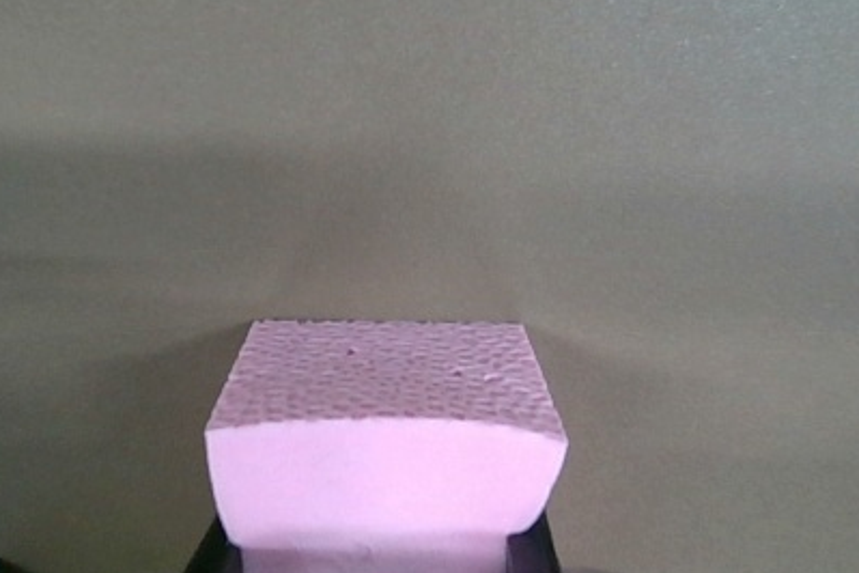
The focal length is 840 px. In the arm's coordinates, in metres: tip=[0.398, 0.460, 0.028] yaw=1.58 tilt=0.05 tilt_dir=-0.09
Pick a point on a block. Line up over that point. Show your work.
Block: at (354, 431)
Spot straight below the gripper: (383, 528)
Gap right in the image ≈ -0.003 m
Gap up in the image ≈ 0.032 m
Image right, in the arm's axes = (cos(yaw), sin(yaw)) = (cos(1.58), sin(1.58)) = (-0.009, 1.000)
Image up, in the arm's axes = (-sin(yaw), cos(yaw)) = (-1.000, -0.009)
Move = gap right × image right + gap up × image up = -0.003 × (-0.009, 1.000) + 0.032 × (-1.000, -0.009) = (-0.032, -0.003) m
Target = tip + move = (0.398, 0.460) + (-0.032, -0.003) = (0.366, 0.457) m
Length of the move = √((-0.032)² + (-0.003)²) = 0.032 m
Lined up already (within 0.02 m)? 0.032 ≥ 0.02, so no
